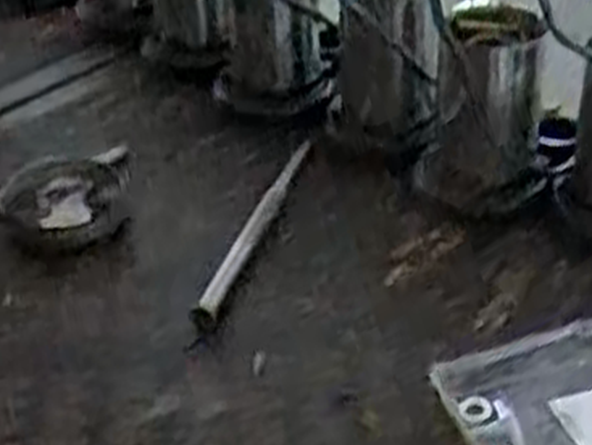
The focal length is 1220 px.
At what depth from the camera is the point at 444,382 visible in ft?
2.880

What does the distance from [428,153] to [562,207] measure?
5.93 inches

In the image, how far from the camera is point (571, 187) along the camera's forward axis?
1049 millimetres

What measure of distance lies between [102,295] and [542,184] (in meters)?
0.394

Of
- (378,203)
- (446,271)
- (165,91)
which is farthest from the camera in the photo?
(165,91)

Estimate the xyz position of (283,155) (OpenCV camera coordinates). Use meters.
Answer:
(-0.012, -0.065, 1.189)

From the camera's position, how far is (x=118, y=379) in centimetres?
90.7

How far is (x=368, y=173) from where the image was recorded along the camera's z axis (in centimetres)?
117.7

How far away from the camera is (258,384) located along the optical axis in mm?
918

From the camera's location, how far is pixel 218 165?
1163mm

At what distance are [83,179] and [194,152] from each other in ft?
0.361

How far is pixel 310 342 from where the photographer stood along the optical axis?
951 mm

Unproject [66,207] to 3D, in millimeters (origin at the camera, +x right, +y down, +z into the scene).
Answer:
(-212, -14, 1144)

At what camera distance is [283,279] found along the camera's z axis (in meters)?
1.020

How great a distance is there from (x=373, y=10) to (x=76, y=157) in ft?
1.041

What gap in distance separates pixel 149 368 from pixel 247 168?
1.005ft

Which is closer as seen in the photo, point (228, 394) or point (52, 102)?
point (228, 394)

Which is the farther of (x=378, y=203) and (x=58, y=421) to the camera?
(x=378, y=203)

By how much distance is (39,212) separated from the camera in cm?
109.7

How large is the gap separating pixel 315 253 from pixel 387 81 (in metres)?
0.194

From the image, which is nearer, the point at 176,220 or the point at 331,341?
the point at 331,341

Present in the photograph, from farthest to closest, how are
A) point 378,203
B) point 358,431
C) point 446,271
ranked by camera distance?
point 378,203 → point 446,271 → point 358,431

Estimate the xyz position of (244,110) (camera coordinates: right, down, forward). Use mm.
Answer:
(-53, -115, 1261)
